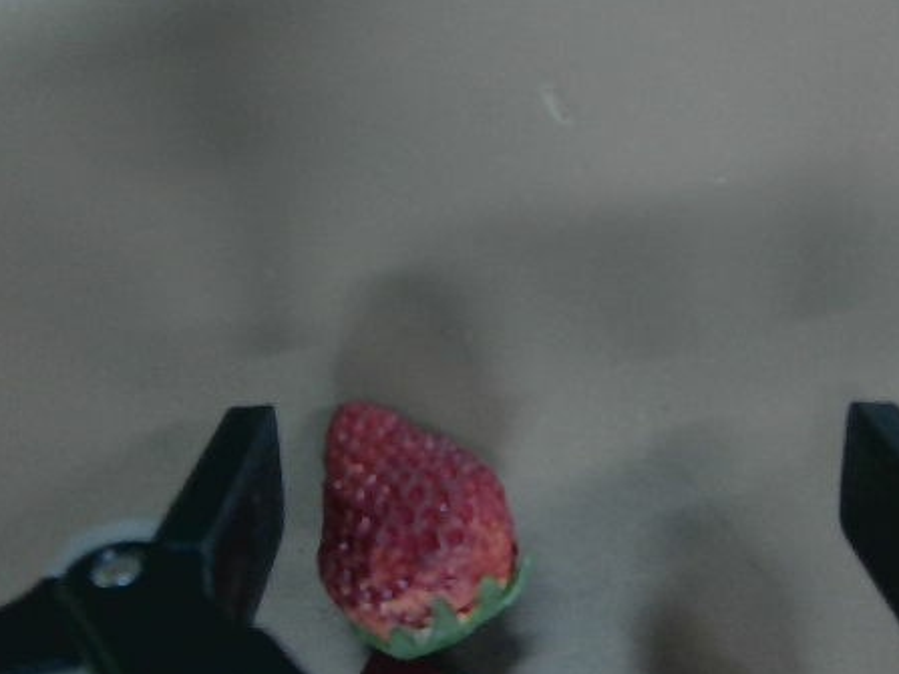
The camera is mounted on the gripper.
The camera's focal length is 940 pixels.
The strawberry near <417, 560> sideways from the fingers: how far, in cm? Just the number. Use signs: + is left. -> 2.1
